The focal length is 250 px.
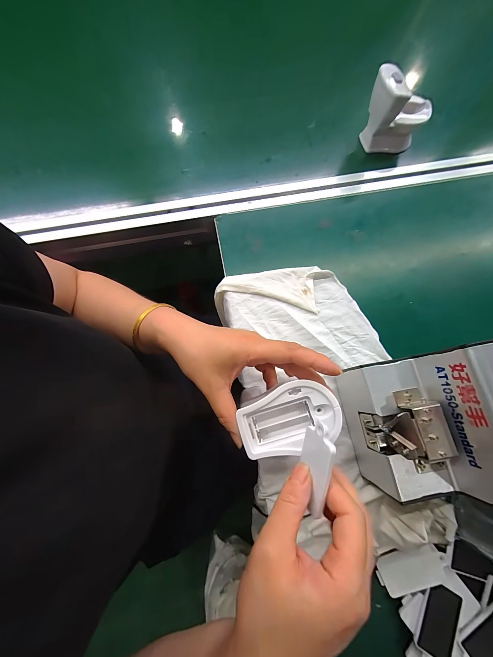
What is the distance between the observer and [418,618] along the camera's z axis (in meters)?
0.243

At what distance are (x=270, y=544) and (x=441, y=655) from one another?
245 mm

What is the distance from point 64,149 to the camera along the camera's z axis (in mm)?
740

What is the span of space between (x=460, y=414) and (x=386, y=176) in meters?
0.390

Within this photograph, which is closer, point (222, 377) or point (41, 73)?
point (222, 377)

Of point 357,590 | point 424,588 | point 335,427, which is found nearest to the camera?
point 357,590

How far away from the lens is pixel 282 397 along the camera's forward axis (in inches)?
8.71

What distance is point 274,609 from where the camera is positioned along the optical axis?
14.3cm

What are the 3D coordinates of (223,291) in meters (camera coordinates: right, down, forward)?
(-0.034, -0.055, 0.358)

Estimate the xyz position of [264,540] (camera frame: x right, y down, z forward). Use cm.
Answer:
(1.2, 14.2, 16.4)

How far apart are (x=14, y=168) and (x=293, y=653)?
3.834 ft

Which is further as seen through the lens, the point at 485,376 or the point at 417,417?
the point at 417,417

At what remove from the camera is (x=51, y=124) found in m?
0.694

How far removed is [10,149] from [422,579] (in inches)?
49.98

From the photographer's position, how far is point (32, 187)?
0.793 m

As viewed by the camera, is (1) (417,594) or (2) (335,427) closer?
(2) (335,427)

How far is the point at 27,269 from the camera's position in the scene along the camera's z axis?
0.719ft

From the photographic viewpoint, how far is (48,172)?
77.4 centimetres

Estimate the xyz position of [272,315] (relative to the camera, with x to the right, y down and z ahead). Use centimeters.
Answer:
(3.6, -1.8, 34.8)

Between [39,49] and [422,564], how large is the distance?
1181 mm

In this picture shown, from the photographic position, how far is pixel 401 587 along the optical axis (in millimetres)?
253

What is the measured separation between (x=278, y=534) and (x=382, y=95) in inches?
21.67

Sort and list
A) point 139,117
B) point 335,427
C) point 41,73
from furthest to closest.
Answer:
point 139,117 → point 41,73 → point 335,427
